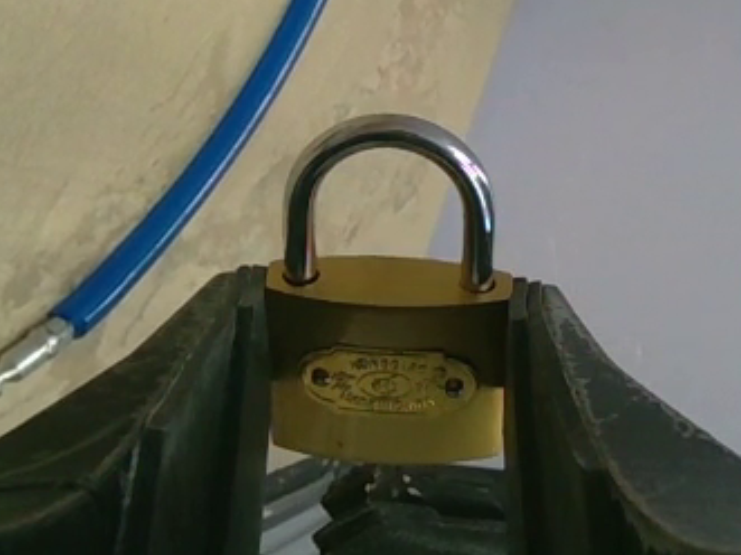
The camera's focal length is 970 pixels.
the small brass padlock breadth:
3 centimetres.
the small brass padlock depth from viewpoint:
13 centimetres.
